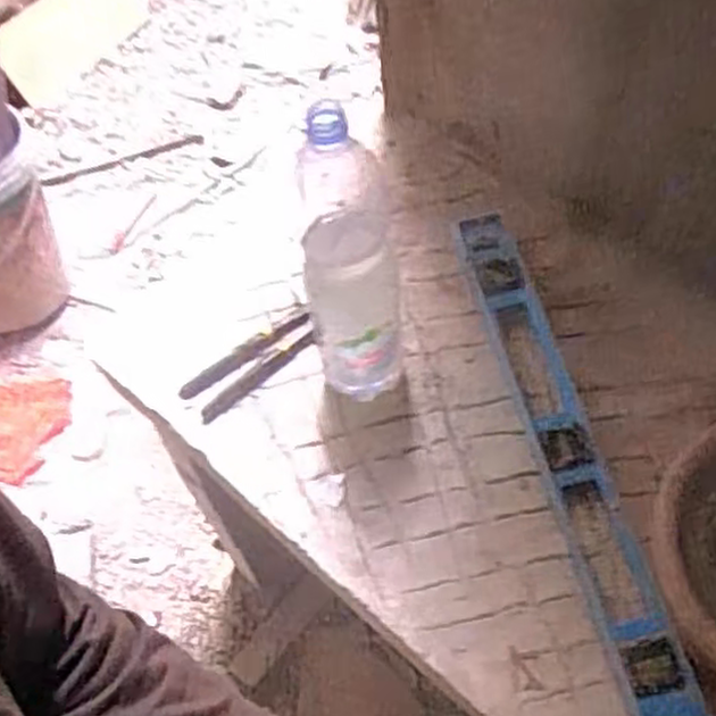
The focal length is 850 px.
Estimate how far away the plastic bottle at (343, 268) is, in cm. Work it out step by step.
Opposite edges: (328, 100), (366, 401)
Actual size ≈ 27.0 cm
Size in the image = √((366 − 328)² + (401 − 100)²) = 303 px
Distance from the camera = focal length × actual size / size in the image = 850 × 27.0 / 303 = 75.7 cm
